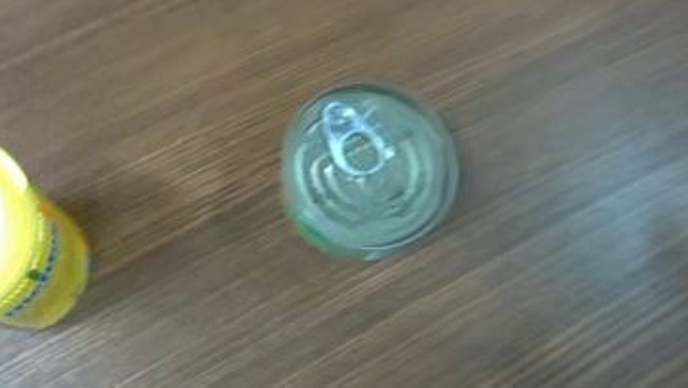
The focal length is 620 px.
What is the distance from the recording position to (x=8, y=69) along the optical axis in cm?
29.1

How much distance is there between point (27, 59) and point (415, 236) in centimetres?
19.6

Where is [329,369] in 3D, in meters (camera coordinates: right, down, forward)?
(-0.006, 0.080, 0.274)

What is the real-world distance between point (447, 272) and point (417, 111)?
7.8 centimetres

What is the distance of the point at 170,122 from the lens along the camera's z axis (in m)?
0.29

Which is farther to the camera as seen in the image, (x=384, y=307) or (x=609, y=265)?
(x=609, y=265)

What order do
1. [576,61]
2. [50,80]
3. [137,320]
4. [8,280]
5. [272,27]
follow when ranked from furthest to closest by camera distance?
1. [576,61]
2. [272,27]
3. [50,80]
4. [137,320]
5. [8,280]

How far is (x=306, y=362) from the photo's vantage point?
0.897 feet

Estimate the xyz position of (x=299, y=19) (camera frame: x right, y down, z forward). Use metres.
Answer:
(-0.022, -0.087, 0.320)

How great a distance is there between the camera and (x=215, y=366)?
0.27 m

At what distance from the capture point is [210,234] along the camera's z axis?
28.3 cm

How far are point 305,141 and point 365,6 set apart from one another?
0.330ft

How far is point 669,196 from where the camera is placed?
0.32 metres

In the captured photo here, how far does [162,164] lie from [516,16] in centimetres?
20.2

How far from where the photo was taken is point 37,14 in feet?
0.99

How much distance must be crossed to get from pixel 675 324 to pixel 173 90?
10.84 inches

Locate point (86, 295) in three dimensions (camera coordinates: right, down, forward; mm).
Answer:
(-112, 44, 268)

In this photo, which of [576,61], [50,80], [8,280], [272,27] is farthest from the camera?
[576,61]

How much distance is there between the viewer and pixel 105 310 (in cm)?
26.7

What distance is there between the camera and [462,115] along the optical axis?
0.32 m

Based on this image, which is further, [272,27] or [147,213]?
[272,27]

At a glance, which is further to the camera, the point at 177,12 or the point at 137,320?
the point at 177,12

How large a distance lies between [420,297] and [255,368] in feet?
0.27
